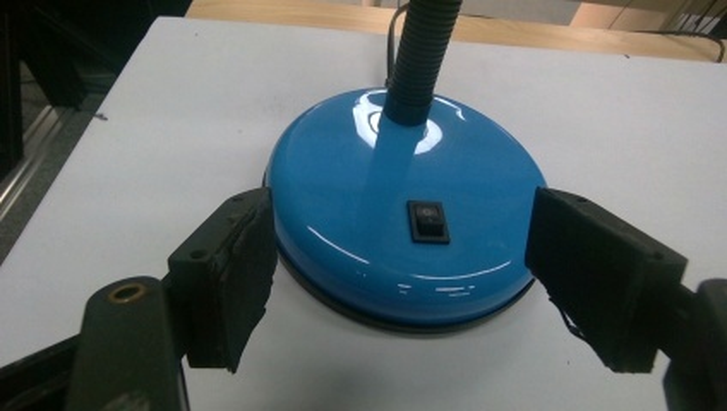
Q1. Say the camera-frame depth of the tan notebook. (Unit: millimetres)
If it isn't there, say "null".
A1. null

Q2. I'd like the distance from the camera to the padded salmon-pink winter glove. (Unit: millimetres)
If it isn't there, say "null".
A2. null

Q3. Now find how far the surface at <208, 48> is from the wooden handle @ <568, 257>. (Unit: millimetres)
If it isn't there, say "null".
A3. null

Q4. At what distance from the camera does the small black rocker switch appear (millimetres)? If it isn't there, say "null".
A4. It's roughly 152 millimetres from the lens.

